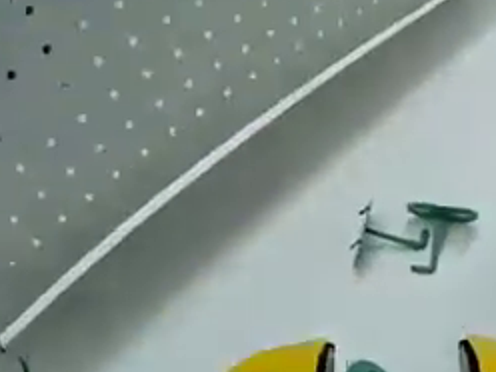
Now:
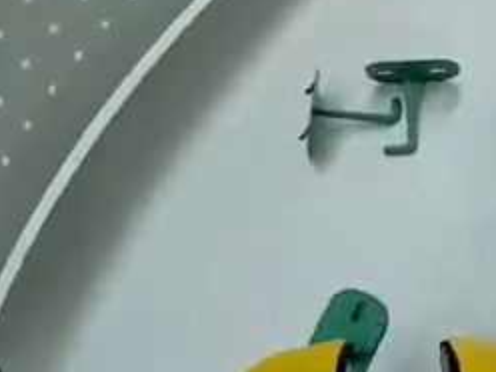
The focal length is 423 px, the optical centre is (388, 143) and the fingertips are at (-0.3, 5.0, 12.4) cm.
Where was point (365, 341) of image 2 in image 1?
out of view
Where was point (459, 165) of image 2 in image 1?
[468, 289]
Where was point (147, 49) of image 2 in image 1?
[223, 133]
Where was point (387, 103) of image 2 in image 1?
[418, 232]
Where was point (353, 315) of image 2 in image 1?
out of view
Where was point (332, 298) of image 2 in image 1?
[350, 367]
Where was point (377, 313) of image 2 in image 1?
out of view
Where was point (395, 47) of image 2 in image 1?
[432, 189]
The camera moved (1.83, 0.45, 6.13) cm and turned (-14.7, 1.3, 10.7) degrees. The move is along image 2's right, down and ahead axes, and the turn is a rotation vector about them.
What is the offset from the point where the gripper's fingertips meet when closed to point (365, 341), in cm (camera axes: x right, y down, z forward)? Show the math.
Match in image 1: out of view, so can't triangulate
Depth by eye ≈ 14.3 cm
Right of the camera ≈ -0.8 cm
Down from the camera ≈ 7.2 cm
Offset = (right, down, depth) - fingertips = (-0.8, 7.2, 14.3) - (-0.3, 5.0, 12.4) = (-0.5, 2.2, 1.9) cm
Between the fingers? no
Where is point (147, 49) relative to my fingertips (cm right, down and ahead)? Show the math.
Match in image 1: (223, 133)
Lens distortion: too large to triangulate
Depth by eye ≈ 24.4 cm
Right of the camera ≈ -16.1 cm
Down from the camera ≈ -6.3 cm
Offset = (right, down, depth) - fingertips = (-16.1, -6.3, 24.4) - (-0.3, 5.0, 12.4) = (-15.8, -11.3, 12.0) cm
Between the fingers? no
